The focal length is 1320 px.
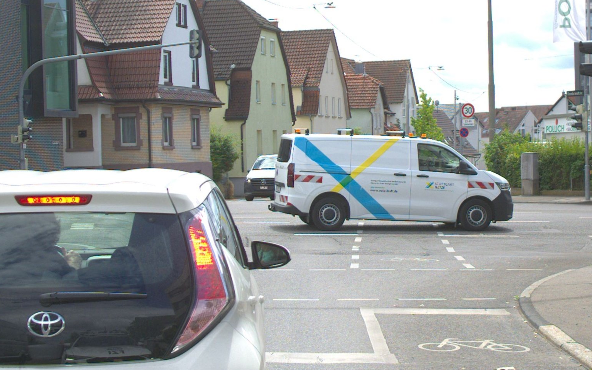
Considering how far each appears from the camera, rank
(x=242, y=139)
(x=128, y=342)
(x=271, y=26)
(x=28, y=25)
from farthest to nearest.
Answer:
(x=271, y=26)
(x=242, y=139)
(x=28, y=25)
(x=128, y=342)

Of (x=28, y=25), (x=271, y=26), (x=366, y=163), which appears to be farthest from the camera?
(x=271, y=26)

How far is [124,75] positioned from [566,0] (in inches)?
829

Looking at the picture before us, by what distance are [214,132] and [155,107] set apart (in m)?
6.70

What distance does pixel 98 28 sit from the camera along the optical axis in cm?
6232

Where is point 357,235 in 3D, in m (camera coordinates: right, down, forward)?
(1.20, 0.98, 25.89)

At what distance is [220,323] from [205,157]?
62242 mm

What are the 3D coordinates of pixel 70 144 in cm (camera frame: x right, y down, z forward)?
(-918, -165, 5376)

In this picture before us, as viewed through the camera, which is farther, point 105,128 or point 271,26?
point 271,26

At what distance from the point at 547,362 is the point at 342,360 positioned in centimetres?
157

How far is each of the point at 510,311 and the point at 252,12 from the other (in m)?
66.4

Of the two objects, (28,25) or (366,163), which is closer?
(366,163)

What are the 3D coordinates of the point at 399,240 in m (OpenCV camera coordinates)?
(1.96, 1.04, 25.12)

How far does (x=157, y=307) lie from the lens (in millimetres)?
4883

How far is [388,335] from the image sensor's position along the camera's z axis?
1160 cm

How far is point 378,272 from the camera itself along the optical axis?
1795 cm

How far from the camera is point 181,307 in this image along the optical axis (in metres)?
4.92

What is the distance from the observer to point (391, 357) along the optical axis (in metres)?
10.3

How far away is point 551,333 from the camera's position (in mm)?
11569

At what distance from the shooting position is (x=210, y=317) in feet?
16.3

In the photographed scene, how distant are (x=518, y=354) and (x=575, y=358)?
1.50ft

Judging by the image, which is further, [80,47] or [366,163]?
[80,47]

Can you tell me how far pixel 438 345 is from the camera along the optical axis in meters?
11.1
